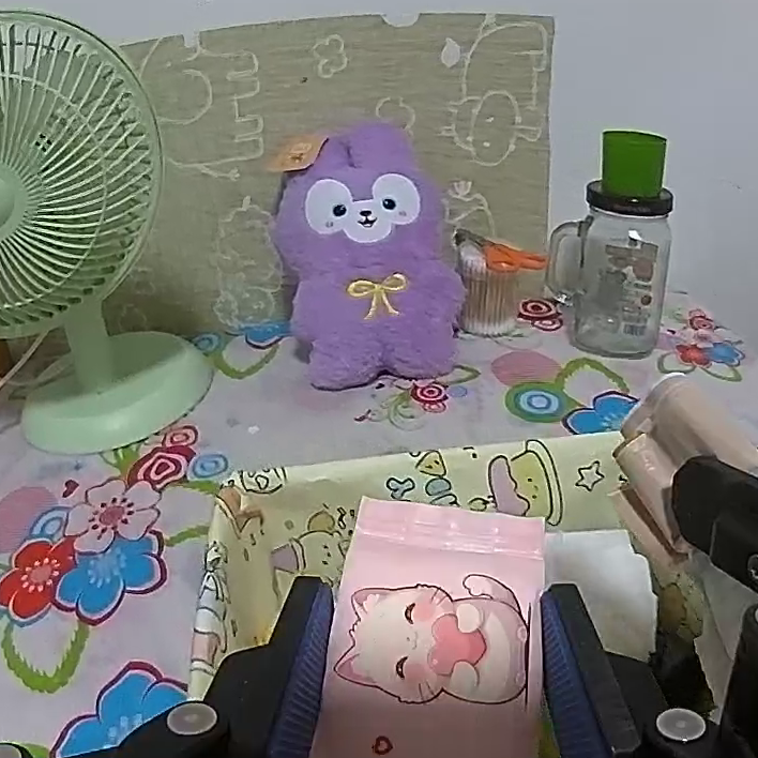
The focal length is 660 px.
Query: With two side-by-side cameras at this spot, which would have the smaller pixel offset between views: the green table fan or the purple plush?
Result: the purple plush
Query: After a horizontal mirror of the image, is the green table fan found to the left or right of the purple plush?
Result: right
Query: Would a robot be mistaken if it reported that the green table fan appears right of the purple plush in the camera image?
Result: yes
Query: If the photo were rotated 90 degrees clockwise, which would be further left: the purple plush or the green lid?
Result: the purple plush
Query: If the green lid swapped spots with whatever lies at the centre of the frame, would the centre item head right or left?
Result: right
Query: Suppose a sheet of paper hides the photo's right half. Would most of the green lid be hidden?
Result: yes
